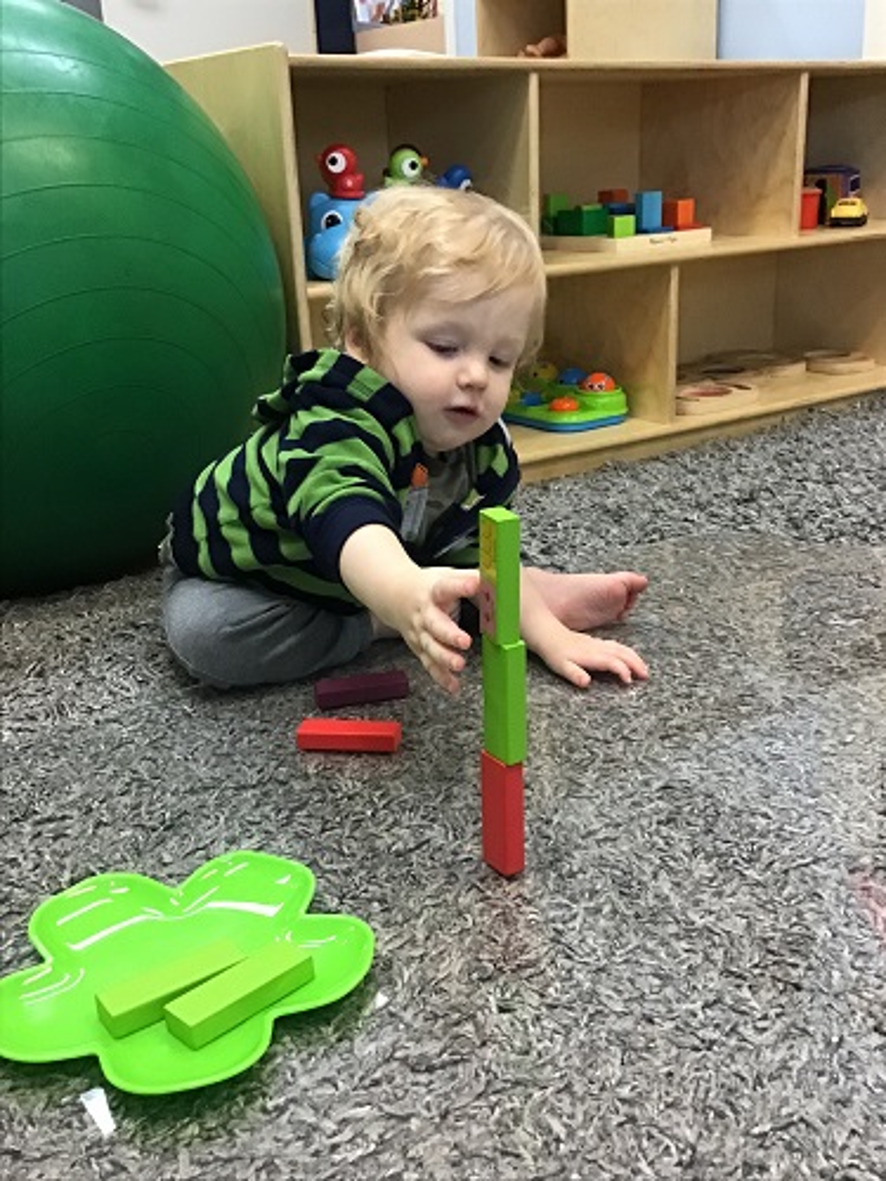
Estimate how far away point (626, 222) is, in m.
1.768
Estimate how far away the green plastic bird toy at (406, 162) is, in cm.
155.9
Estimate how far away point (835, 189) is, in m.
2.033
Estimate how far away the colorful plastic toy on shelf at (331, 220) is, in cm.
153.0
